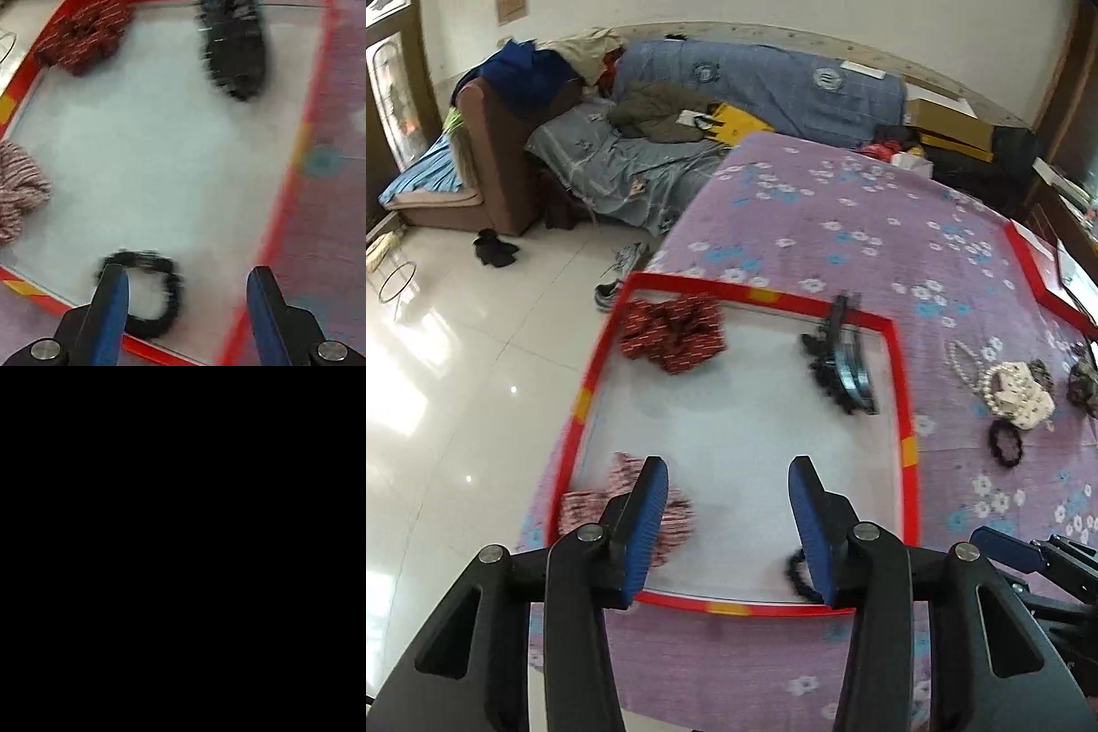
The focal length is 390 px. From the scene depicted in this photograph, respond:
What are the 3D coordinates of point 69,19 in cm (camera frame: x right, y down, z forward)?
(-10.3, -14.6, 31.9)

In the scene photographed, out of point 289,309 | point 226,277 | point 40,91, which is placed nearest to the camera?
point 289,309

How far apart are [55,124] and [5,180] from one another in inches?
2.58

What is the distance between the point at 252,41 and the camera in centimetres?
23.4

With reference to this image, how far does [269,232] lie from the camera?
0.588 ft

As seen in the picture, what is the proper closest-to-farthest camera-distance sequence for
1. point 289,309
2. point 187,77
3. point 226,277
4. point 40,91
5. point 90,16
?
point 289,309 < point 226,277 < point 187,77 < point 90,16 < point 40,91

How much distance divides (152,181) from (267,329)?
0.550 ft

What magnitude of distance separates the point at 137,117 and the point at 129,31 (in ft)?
0.323

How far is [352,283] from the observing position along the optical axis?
0.178 metres

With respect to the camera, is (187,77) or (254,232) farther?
(187,77)

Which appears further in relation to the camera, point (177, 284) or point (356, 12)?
point (356, 12)

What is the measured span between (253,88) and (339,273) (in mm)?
122

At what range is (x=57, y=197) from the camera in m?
0.276

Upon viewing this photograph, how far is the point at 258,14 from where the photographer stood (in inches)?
9.38

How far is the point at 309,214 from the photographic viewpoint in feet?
0.667

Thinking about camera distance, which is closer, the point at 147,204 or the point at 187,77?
the point at 147,204

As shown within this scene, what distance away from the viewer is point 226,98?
0.251 meters

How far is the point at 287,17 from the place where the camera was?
0.258 meters

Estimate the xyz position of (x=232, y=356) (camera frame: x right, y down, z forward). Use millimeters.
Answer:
(24, 86, 177)

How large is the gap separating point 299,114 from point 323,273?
9.6cm

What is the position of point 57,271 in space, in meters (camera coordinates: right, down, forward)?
(-0.085, 0.060, 0.250)

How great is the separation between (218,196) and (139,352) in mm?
98

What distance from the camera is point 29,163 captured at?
0.285 metres
